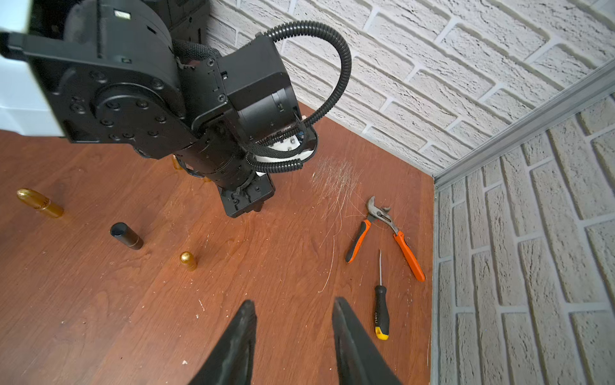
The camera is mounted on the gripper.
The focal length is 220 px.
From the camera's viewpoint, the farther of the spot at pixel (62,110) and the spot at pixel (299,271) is the spot at pixel (299,271).
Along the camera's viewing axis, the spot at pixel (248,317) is 8 centimetres out.
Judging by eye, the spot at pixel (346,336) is 8 centimetres from the camera.
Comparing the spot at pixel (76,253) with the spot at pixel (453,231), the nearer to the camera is the spot at pixel (76,253).
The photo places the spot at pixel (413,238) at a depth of 54 centimetres.
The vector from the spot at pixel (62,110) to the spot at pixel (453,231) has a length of 72 centimetres.
